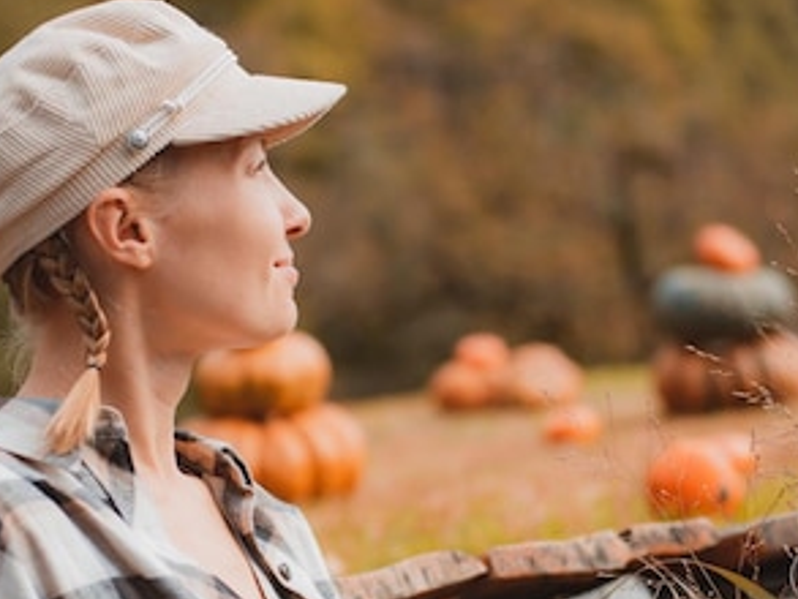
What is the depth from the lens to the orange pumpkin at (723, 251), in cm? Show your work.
Edges: (693, 237), (762, 260)
Real size across the view ≈ 37.8 cm
Size in pixels = √((762 − 693)² + (260 − 237)²) = 73 px
Focal length ≈ 1750 px
Distance from the camera = focal length × real size ÷ size in pixels = 1750 × 37.8 ÷ 73 = 906.2 cm
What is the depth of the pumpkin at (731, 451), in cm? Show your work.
Edges: (715, 433), (757, 473)
Real size across the view ≈ 17.3 cm
Size in pixels = √((757 − 715)² + (473 − 433)²) = 58 px
Distance from the camera = focal length × real size ÷ size in pixels = 1750 × 17.3 ÷ 58 = 522.0 cm
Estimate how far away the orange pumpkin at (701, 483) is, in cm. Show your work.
Edges: (643, 480), (746, 480)
Real size across the view ≈ 27.9 cm
Size in pixels = 746 − 643 = 103 px
Distance from the camera = focal length × real size ÷ size in pixels = 1750 × 27.9 ÷ 103 = 474.0 cm
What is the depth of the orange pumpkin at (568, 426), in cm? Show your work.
Edges: (541, 425), (603, 425)
Real size across the view ≈ 28.5 cm
Size in pixels = 603 − 541 = 62 px
Distance from the camera = focal length × real size ÷ size in pixels = 1750 × 28.5 ÷ 62 = 804.4 cm
